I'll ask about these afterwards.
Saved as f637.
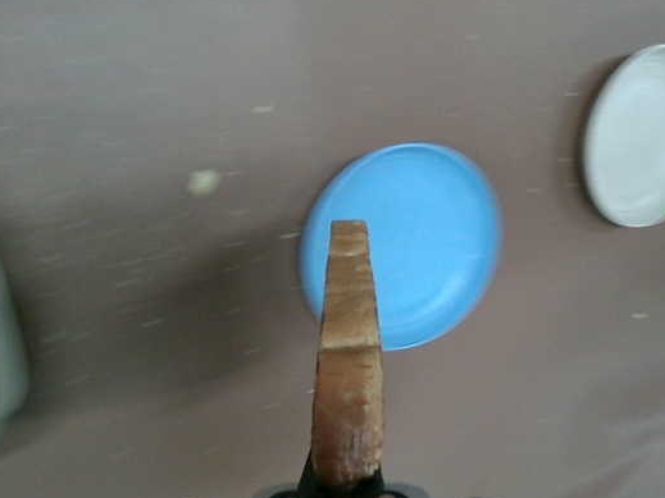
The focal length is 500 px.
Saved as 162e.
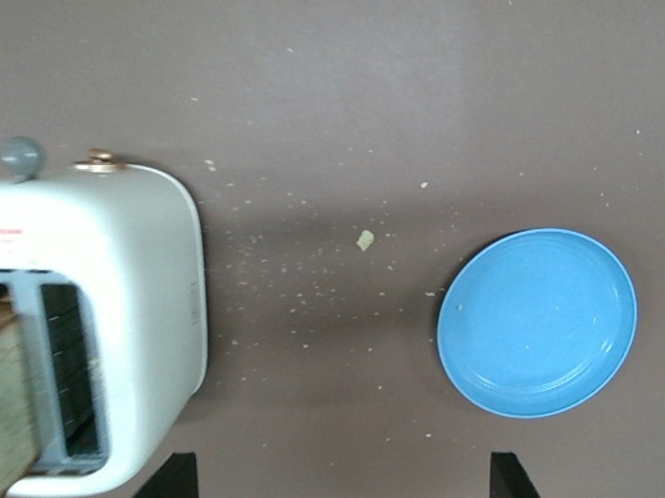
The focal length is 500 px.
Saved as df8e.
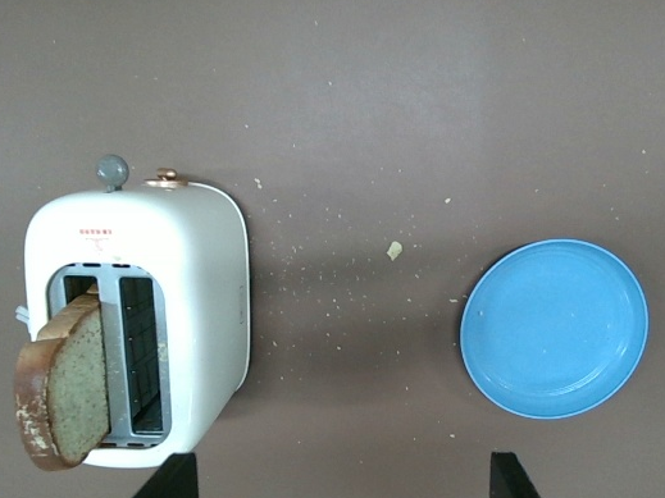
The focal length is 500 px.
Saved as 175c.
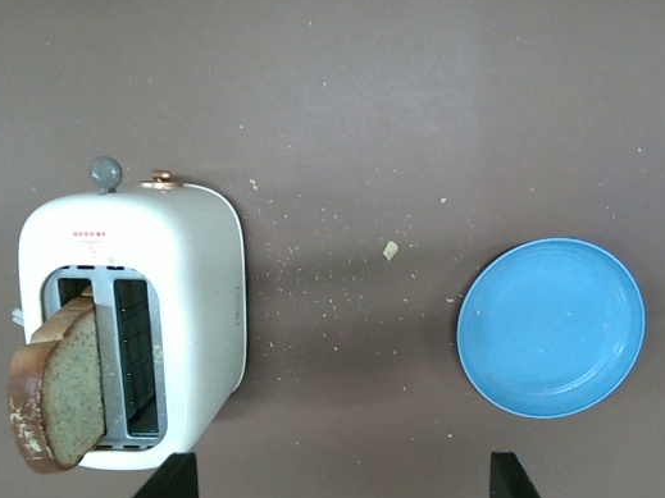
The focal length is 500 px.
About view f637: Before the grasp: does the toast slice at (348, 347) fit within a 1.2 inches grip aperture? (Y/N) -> Y.
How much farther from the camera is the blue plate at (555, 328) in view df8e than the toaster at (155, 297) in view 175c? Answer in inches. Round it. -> 7
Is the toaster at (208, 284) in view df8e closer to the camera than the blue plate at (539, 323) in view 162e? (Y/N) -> Y.
